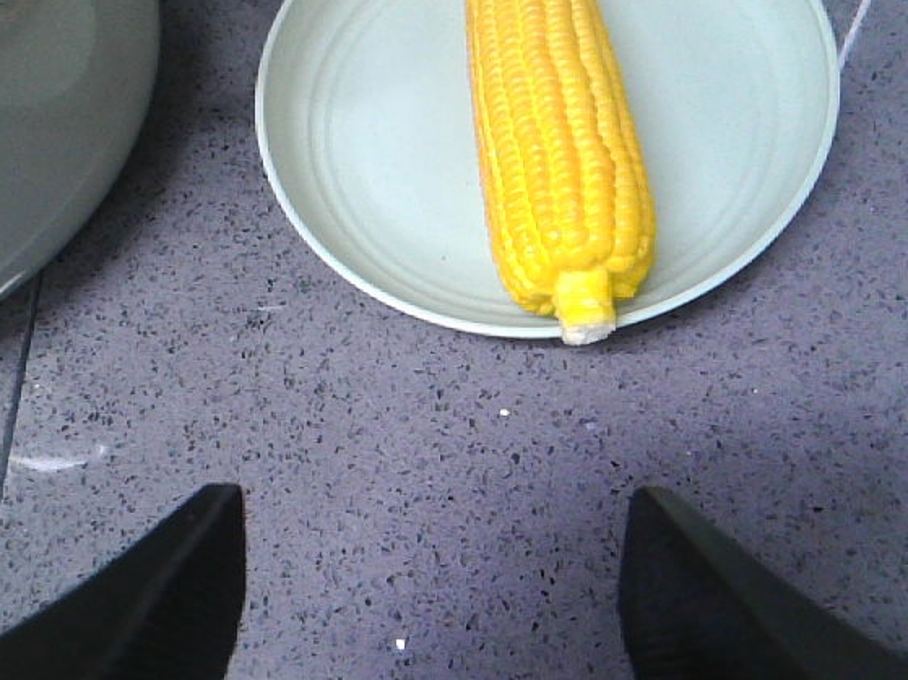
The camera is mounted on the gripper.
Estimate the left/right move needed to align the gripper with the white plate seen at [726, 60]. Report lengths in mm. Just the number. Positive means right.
103
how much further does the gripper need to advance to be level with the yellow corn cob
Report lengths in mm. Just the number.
116
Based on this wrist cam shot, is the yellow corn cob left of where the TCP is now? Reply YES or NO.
NO
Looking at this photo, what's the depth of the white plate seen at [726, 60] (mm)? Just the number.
286
